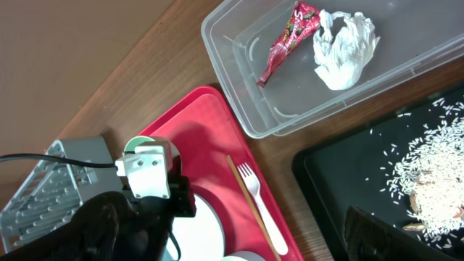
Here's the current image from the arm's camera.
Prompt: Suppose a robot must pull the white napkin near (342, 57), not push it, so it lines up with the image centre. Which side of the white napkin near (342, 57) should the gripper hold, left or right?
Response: left

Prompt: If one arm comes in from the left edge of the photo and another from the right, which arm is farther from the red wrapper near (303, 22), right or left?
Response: left

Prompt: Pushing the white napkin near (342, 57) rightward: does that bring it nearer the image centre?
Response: no

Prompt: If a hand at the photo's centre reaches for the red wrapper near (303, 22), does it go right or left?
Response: right

